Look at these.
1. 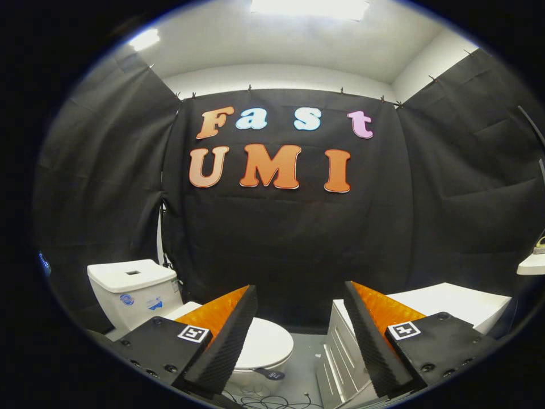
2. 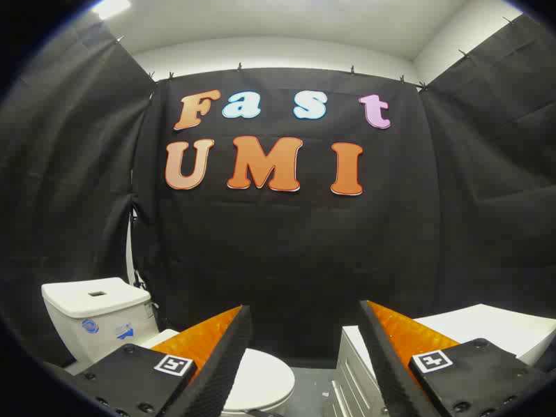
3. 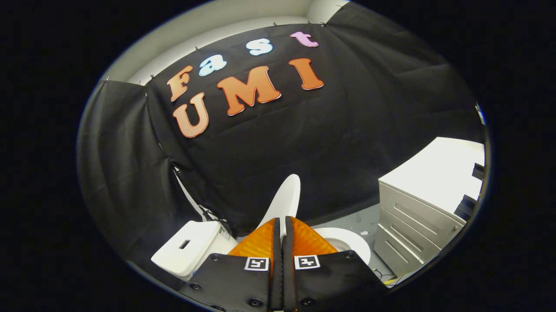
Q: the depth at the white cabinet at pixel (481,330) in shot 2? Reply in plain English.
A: The white cabinet at pixel (481,330) in shot 2 sits about 33.4 cm away.
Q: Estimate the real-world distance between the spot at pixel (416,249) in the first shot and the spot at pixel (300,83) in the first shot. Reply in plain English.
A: About 189.3 cm, straight-line.
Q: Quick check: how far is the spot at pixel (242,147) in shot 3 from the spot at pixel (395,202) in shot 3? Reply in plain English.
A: The distance is about 98.5 cm.
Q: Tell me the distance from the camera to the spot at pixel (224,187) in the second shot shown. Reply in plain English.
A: Close to 128.3 cm.
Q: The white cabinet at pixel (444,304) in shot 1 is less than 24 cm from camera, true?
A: no
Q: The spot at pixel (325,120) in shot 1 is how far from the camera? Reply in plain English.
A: That's 121.7 cm.
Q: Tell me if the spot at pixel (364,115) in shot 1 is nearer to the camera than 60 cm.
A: no
